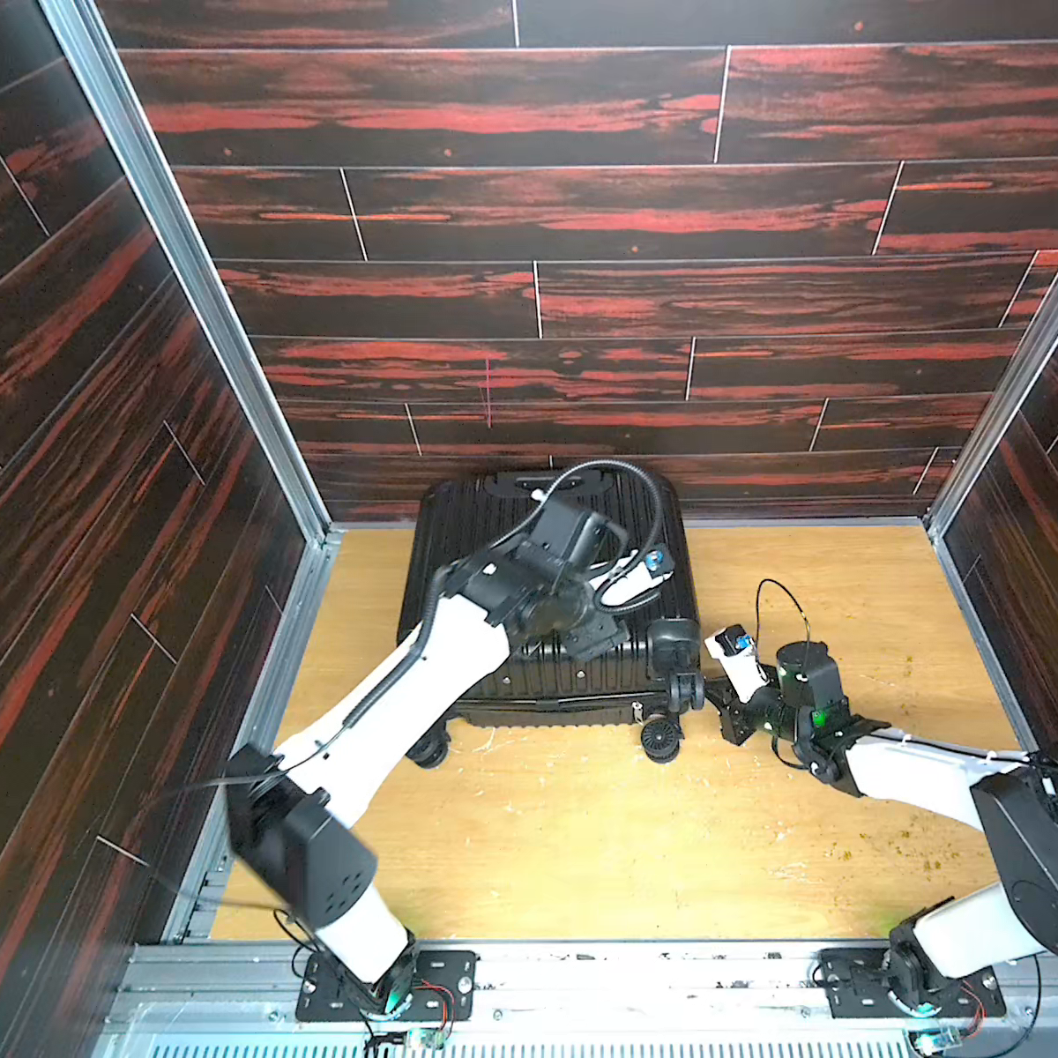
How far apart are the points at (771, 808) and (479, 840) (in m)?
0.397
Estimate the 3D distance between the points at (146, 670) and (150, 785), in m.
0.146
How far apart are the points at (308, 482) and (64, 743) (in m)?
0.619
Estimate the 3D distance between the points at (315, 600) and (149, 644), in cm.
34.4
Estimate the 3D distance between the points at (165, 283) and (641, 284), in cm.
62.5
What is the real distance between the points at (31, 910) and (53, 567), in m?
0.339
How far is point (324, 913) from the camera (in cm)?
46.1
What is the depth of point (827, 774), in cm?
68.2
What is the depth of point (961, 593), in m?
1.185
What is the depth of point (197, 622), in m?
0.908
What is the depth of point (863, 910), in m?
0.816
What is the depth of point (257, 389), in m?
1.009
